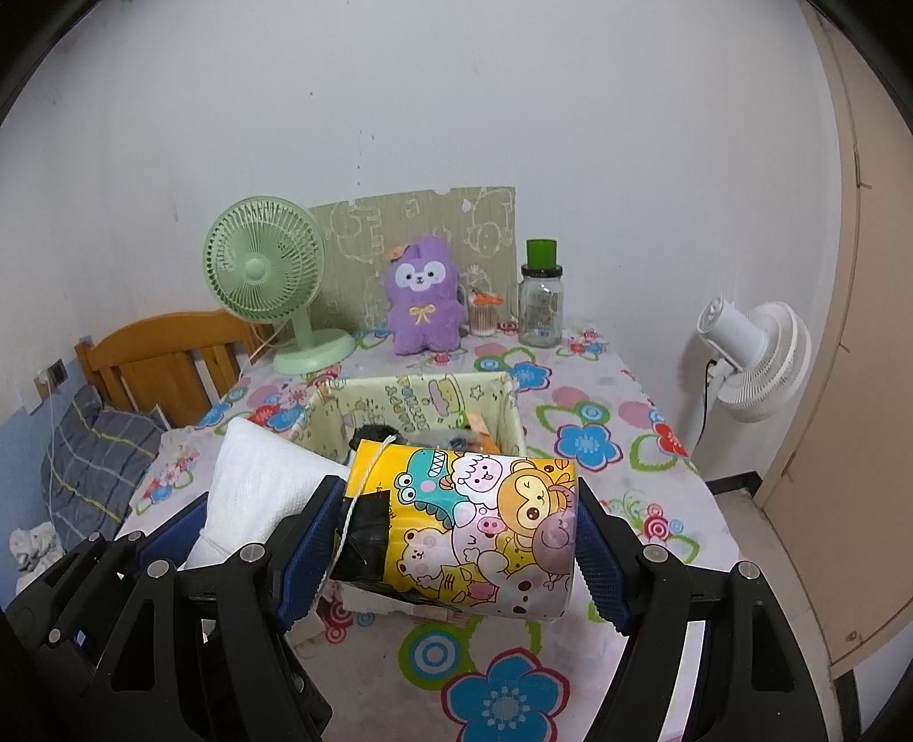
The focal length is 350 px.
In terms of distance from the viewer, the purple plush is, compared with the fabric bin at pixel column 417, row 396, farther.
Since the jar won't move, the white fan at pixel column 754, row 359 must go to the left in the image to meet it.
Measured against the purple plush, the white fan at pixel column 754, row 359 falls to the right in the image.
